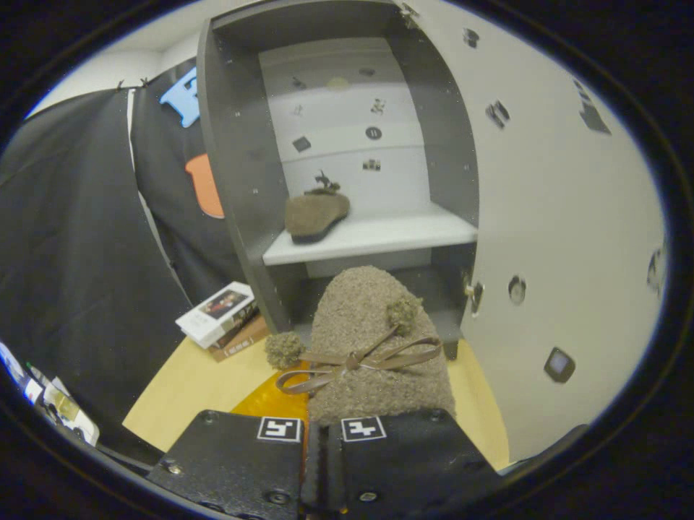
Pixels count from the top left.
From the camera's viewpoint, is point [434, 115] closer in than the open cabinet at [238, 159]?
No.
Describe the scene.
A fuzzy brown knitted item with a bow and pom-poms lies in front of the gripper on a light wooden surface. Behind it is a grey open cabinet with a brown object on its white shelf, and boxes or books are stacked to the left. Black fabric with colourful letter shapes hangs on the left, and a pale panel with small dark decorations is on the right.
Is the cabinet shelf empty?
No, a brown object is sitting on it.
How far from the camera would you say point [427, 262] is?
66.0 cm.
